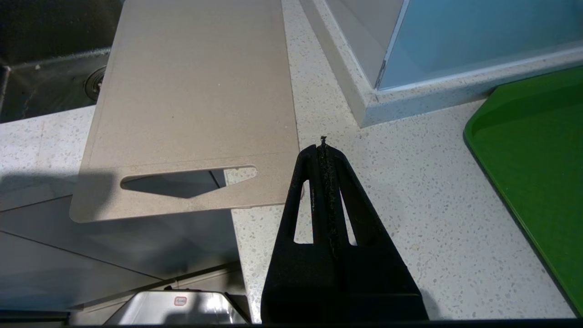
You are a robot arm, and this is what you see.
(1) Is the camera closer to the spot at pixel (200, 126) than to the spot at pixel (514, 281)?
A. Yes
B. No
Solution: B
(2) For this image, determine the depth of the spot at pixel (467, 282).
A. 22.2 inches
B. 32.2 inches
C. 10.5 inches
D. 15.3 inches
Solution: C
(3) how far is the spot at pixel (514, 281) from the spot at pixel (342, 19) in real life
A. 7.6 inches
B. 4.5 inches
C. 12.8 inches
D. 21.6 inches
Solution: C
(4) Camera-to-spot at pixel (205, 92) range?
A. 14.8 inches
B. 25.5 inches
Solution: A
(5) camera to the spot at pixel (369, 20) distance pls
A. 11.5 inches
B. 3.3 inches
C. 6.1 inches
D. 1.7 inches
Solution: A
(6) How far into the scene is the spot at pixel (342, 19), counting from the camera?
A. 13.8 inches
B. 20.8 inches
Solution: A
(7) How far back from the lens is the spot at pixel (386, 32)?
A. 10.6 inches
B. 5.2 inches
Solution: A
